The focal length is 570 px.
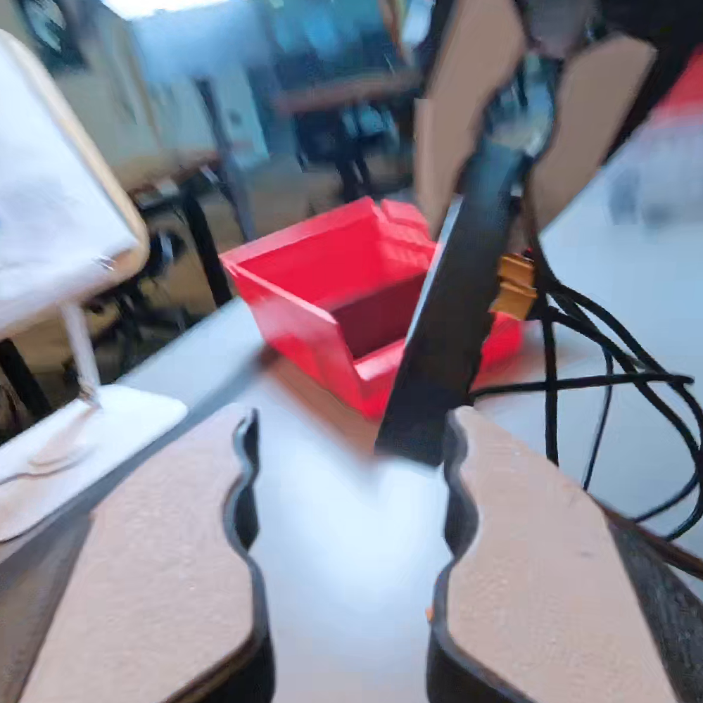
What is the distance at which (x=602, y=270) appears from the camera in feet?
2.355

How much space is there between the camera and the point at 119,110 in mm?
5336

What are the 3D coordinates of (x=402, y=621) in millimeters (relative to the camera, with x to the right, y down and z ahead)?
(30, 163, 316)

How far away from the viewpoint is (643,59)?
8.79 inches

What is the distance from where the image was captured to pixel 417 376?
8.00 inches

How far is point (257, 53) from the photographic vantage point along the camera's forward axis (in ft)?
2.811

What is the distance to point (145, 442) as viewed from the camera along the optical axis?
55.3 cm

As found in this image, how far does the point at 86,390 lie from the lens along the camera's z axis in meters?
0.623

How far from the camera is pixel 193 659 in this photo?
64 millimetres

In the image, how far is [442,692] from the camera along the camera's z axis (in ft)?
0.220
